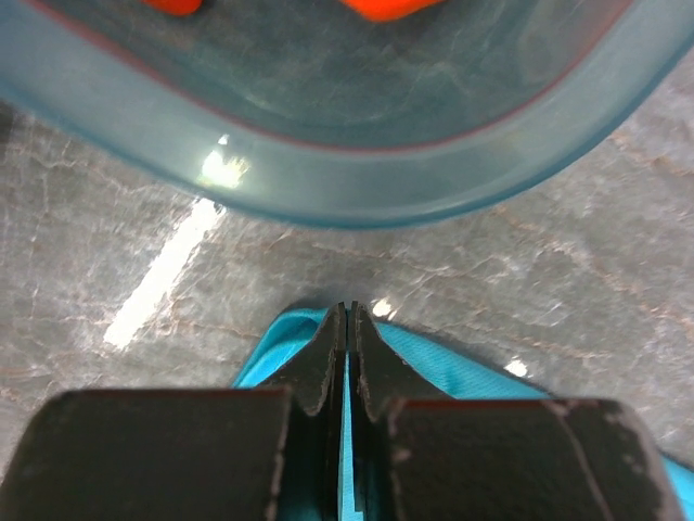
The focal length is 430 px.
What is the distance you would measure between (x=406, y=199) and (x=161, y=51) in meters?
0.113

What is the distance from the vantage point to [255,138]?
0.079m

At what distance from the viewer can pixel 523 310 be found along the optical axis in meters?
0.178

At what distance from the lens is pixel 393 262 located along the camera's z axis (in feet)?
0.550

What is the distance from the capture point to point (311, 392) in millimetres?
75

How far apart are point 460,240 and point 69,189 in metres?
0.145

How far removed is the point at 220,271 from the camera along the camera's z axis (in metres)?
0.161

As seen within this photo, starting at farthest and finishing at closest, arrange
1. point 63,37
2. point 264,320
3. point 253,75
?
1. point 264,320
2. point 253,75
3. point 63,37

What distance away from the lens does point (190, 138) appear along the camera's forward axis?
0.077 m

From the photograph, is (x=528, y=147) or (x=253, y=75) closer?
(x=528, y=147)

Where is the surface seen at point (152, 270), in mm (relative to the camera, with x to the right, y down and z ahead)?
(-75, 3, 158)

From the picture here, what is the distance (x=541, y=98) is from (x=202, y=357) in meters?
0.147

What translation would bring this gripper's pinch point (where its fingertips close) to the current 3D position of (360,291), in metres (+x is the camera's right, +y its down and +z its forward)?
(0.005, -0.007, 0.020)

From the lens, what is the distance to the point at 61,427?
32mm

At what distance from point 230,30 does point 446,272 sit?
0.387 ft

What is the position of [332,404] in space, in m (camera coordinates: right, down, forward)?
(-0.004, 0.025, 0.075)

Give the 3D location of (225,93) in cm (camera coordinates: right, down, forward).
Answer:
(-4.5, -5.9, 14.8)

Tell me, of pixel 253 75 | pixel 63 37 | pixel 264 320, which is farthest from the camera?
pixel 264 320

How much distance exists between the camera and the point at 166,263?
15.8cm

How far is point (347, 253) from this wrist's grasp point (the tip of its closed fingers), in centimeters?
2.7

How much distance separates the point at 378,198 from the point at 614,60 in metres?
0.054

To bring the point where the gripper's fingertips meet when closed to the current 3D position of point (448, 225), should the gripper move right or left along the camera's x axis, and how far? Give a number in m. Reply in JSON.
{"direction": "right", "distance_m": 0.039}

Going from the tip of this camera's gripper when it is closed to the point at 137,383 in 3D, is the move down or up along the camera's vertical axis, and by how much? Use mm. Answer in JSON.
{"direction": "down", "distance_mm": 30}

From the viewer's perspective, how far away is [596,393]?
19.2 centimetres

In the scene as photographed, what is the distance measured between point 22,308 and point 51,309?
1.0cm

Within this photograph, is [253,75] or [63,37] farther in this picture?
[253,75]

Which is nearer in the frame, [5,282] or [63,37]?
[63,37]
